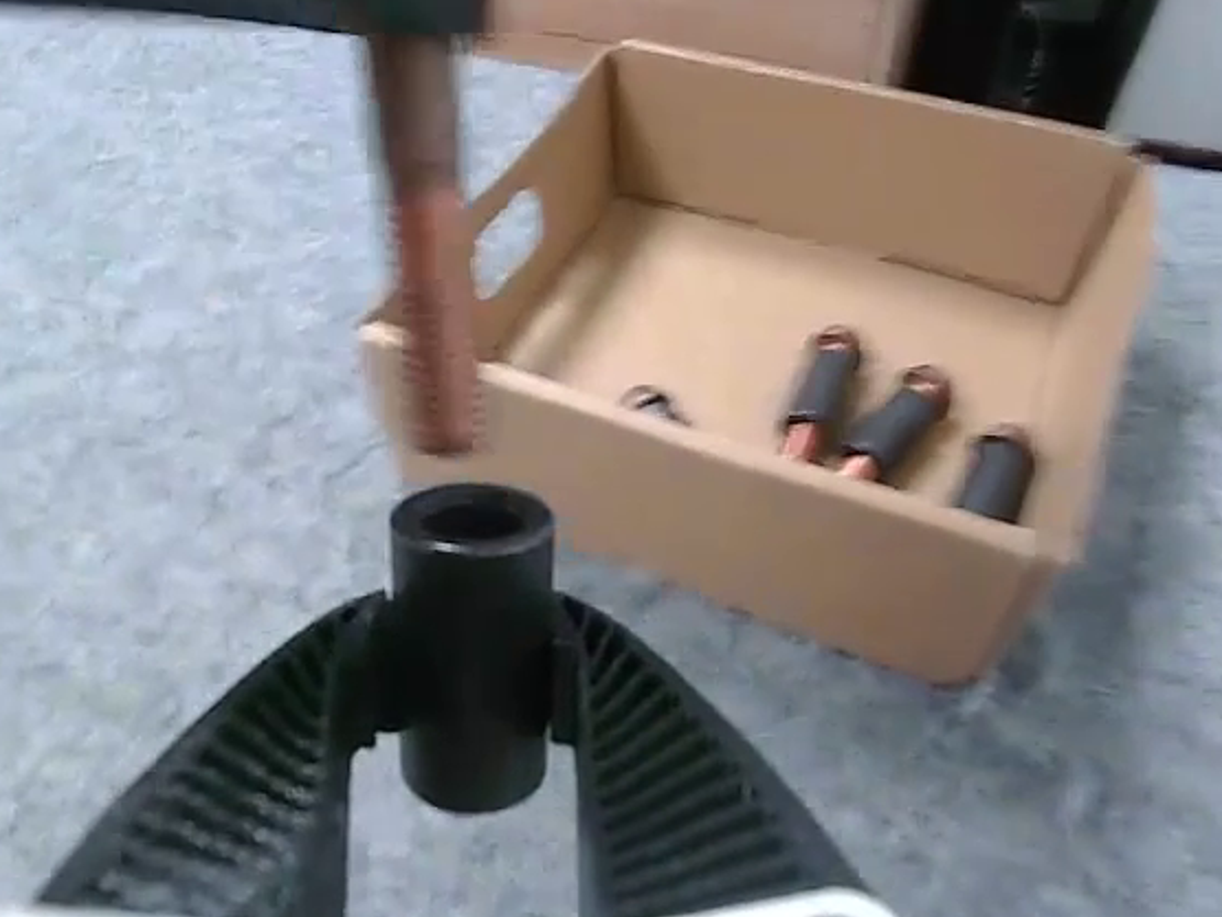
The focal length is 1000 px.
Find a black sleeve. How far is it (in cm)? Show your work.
Location: (473, 700)
Edge pixels: (464, 484), (464, 812)
Span in the image = 812 − 484 = 328 px
True span ≈ 4.3 cm
Depth = focal length × true span ÷ span in the image = 1000 × 4.3 ÷ 328 = 13.1 cm
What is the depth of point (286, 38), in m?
0.556
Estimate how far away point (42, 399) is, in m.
0.385
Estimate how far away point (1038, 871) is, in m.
0.236
